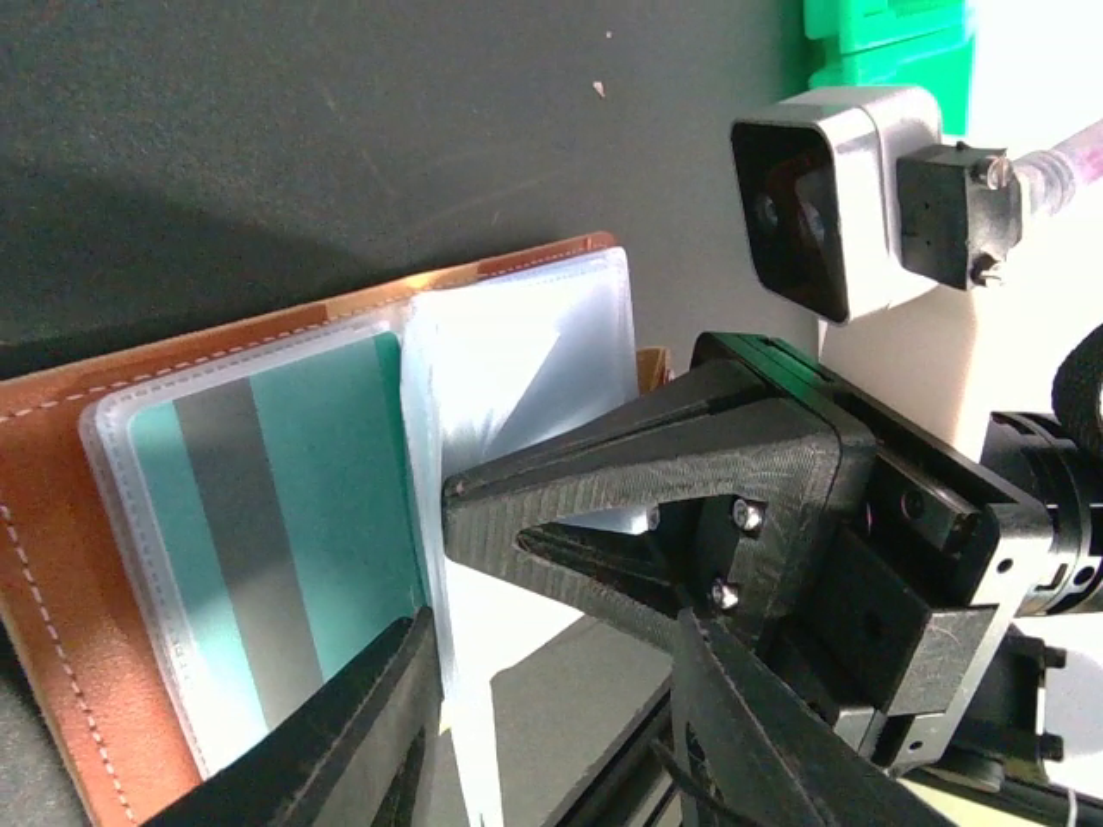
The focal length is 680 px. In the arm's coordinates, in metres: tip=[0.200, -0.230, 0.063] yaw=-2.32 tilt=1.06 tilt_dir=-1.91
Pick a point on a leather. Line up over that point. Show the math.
Leather: pixel (71, 612)
Spot straight below the gripper: (322, 588)
Error right in the picture ≈ -0.038 m
Error up in the picture ≈ 0.007 m (as if seen from straight overhead; perspective puts the point's pixel below the landing spot)
Picture right, in the arm's axes = (cos(yaw), sin(yaw)) = (cos(-2.32), sin(-2.32)) = (-0.681, -0.732)
Picture up, in the arm's axes = (-sin(yaw), cos(yaw)) = (0.732, -0.681)
Move = error right × picture right + error up × picture up = -0.038 × (-0.681, -0.732) + 0.007 × (0.732, -0.681) = (0.031, 0.023) m
New position = tip + move = (0.200, -0.230) + (0.031, 0.023) = (0.231, -0.207) m
Length of the move = √(0.031² + 0.023²) = 0.039 m
Lined up before moving (within 0.02 m)? 0.039 ≥ 0.02, so no
